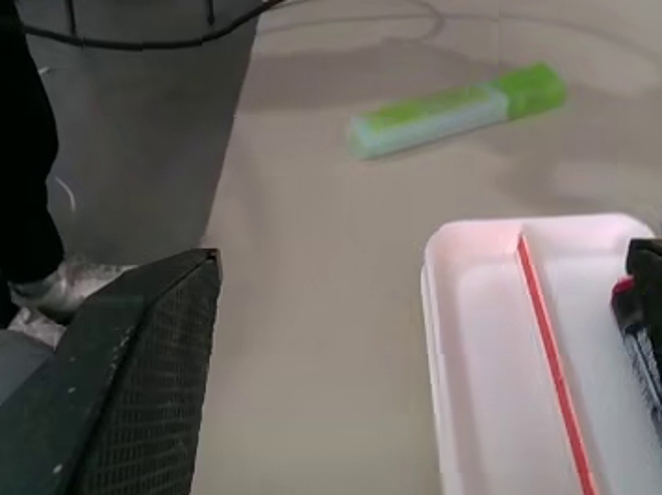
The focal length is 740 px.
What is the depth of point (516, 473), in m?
0.22
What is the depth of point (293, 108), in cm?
39.4
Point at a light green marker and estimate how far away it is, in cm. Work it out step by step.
Location: (534, 89)
Endpoints: (351, 141), (562, 82)
Apparent size = sqrt((562 - 351)^2 + (141 - 82)^2) = 219 px
Actual size: about 11.4 cm
Distance = focal length * actual size / apparent size = 740 * 11.4 / 219 = 38.5 cm
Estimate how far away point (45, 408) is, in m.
0.06
